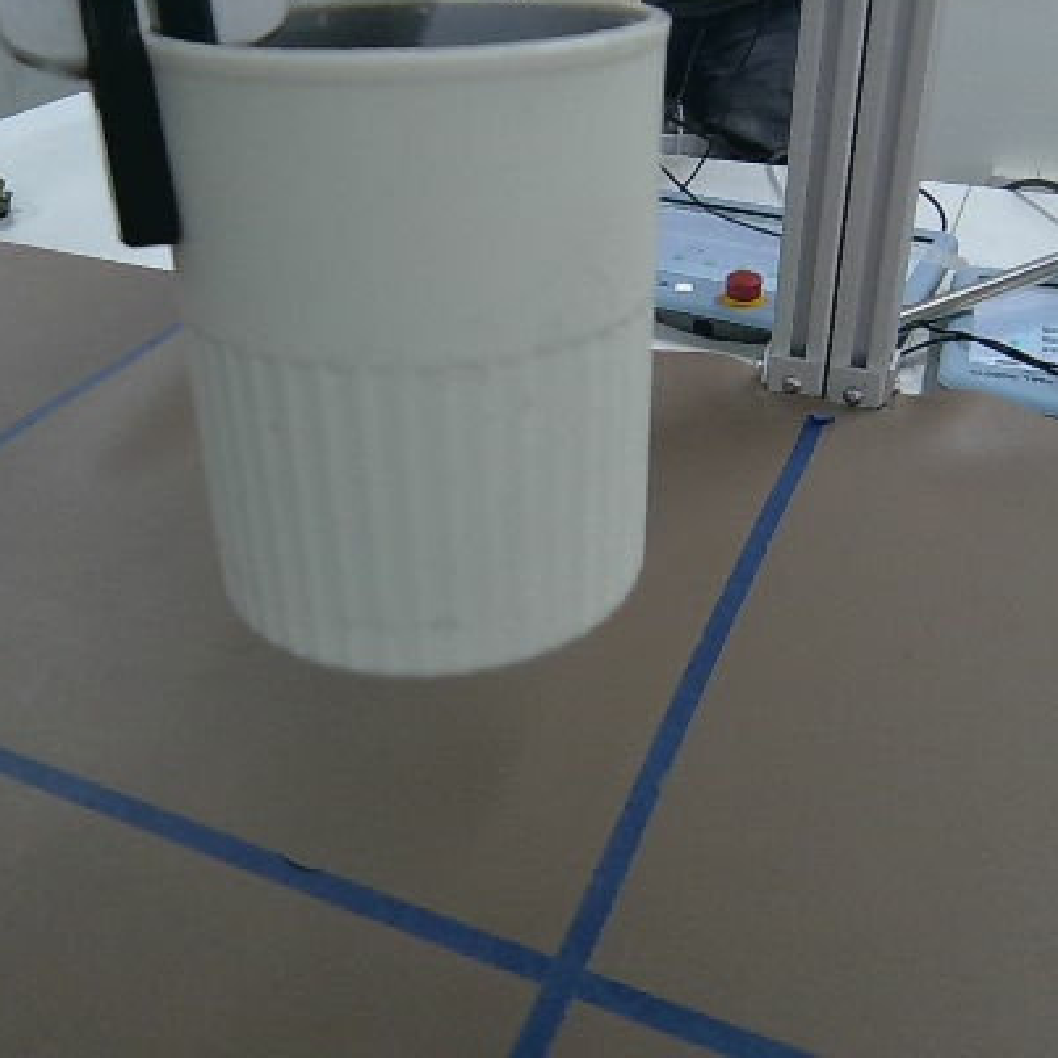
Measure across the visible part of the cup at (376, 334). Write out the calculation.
Real size ≈ 9.0 cm
Opposite edges: (190, 334), (649, 334)
Size in the image = 649 - 190 = 459 px
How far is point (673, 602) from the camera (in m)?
0.514
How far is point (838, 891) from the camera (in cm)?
38.6
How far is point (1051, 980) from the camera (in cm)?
35.7
